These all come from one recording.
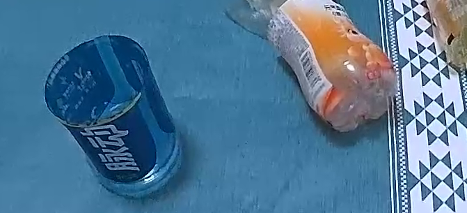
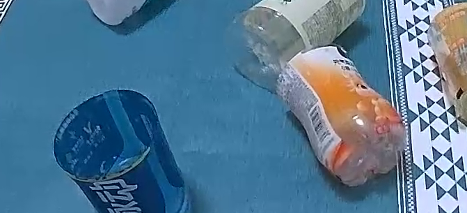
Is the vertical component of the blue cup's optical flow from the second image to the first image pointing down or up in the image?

Up

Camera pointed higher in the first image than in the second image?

No

